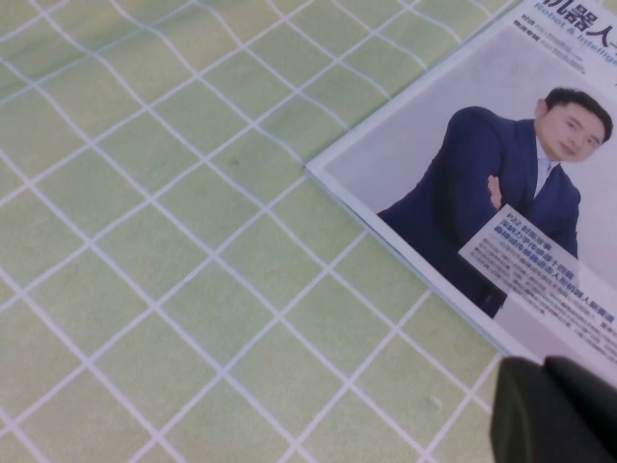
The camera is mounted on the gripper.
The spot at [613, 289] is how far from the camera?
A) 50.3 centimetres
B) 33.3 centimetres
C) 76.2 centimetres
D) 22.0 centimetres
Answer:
B)
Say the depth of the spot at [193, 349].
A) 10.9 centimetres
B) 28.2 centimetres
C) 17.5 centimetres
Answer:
B)
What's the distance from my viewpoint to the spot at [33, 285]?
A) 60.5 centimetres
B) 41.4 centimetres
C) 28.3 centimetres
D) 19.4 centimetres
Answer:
C)
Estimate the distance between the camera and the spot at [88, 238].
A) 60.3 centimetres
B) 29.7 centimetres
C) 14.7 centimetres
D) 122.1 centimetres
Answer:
B)
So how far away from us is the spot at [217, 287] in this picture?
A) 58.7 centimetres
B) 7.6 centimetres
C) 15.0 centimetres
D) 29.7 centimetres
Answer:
D)
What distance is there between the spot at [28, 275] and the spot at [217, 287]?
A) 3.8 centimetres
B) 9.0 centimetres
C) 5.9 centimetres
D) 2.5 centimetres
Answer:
B)
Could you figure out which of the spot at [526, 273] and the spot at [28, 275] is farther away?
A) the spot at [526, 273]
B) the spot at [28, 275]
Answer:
A)
